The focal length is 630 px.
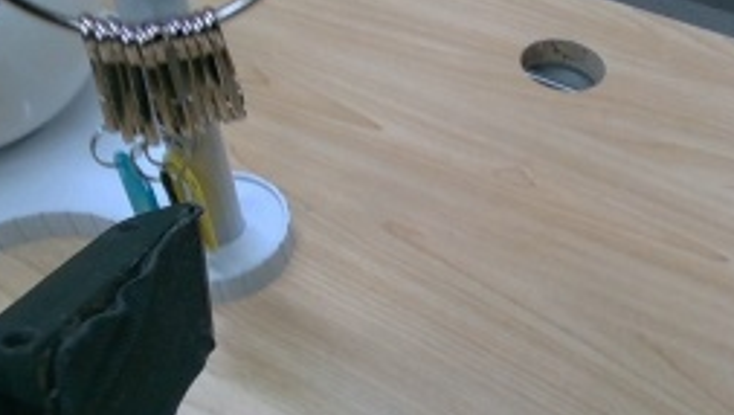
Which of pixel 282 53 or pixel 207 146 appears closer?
pixel 207 146

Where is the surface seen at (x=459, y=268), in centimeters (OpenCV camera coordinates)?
(4.0, 2.6, 26.7)

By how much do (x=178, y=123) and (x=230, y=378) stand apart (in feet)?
0.333

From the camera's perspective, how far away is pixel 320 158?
1.024 feet

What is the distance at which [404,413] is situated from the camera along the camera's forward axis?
0.228 meters

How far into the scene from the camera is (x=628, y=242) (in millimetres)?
273

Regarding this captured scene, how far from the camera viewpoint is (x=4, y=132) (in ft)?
0.905

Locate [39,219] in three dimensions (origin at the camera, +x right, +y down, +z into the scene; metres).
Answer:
(-0.137, 0.005, 0.279)

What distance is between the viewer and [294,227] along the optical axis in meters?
0.285

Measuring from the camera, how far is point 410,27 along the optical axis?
384 mm

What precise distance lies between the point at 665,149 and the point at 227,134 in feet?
0.736

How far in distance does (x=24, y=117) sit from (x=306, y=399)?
0.549ft

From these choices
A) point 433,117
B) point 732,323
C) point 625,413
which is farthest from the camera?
point 433,117

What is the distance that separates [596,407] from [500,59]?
0.212 metres

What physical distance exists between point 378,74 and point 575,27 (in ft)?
0.437

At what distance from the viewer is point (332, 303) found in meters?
0.259

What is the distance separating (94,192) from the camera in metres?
0.283

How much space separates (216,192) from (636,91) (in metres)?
0.238

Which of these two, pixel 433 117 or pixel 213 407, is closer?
pixel 213 407

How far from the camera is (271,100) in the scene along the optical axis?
13.43 inches

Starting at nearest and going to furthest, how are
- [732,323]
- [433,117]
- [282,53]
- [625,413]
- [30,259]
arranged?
[625,413], [732,323], [30,259], [433,117], [282,53]

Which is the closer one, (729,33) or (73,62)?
(73,62)

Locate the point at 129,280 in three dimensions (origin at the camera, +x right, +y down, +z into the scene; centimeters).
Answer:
(-2.7, 0.8, 7.5)
